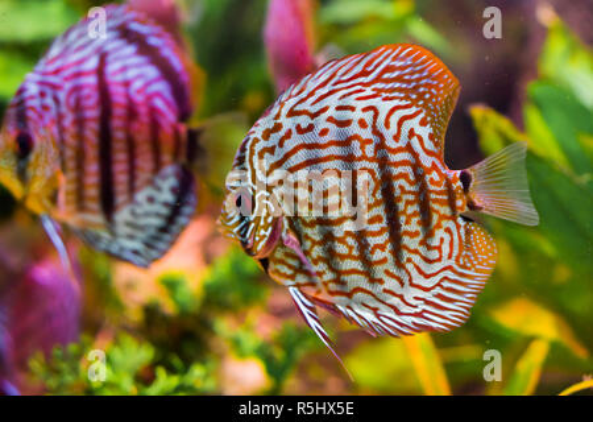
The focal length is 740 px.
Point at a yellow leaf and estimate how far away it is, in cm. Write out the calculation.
Location: (538, 323)
Edges: (500, 306), (588, 352)
Apparent size = √((588 − 500)² + (352 − 306)²) = 99 px
Real size ≈ 5.0 cm
Distance = focal length × real size ÷ apparent size = 740 × 5.0 ÷ 99 = 37.4 cm
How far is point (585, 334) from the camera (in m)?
0.37
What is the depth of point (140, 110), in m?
0.33
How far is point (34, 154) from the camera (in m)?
0.32
